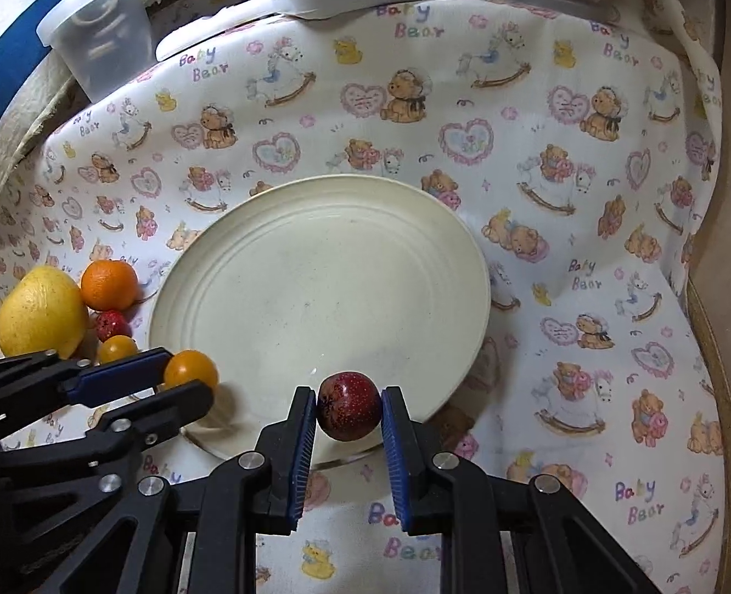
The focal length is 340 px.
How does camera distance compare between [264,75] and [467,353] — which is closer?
[467,353]

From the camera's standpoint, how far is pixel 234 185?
0.789ft

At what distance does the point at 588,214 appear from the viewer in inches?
7.12

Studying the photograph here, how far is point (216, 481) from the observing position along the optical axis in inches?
2.54

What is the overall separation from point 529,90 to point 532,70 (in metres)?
0.014

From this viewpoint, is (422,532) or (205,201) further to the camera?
(205,201)

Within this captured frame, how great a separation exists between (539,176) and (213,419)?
0.777 ft

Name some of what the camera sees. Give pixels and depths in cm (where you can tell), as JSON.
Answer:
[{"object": "dark red fruit", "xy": [348, 406], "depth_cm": 10.8}, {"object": "clear plastic tub", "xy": [98, 30]}]

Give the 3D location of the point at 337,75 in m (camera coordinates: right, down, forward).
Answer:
(-0.015, -0.133, 0.170)

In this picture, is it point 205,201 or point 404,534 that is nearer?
point 404,534

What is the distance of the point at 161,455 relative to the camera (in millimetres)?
149

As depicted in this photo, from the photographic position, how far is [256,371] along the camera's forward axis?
17.0 cm

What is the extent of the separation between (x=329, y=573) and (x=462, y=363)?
10.9 centimetres

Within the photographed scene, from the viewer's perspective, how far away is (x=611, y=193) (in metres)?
0.170

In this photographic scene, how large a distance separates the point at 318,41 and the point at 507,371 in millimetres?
214

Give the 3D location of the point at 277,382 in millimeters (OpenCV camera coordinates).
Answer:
(-45, 44, 164)

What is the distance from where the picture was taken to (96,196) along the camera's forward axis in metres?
0.248

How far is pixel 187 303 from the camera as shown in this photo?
0.197 metres
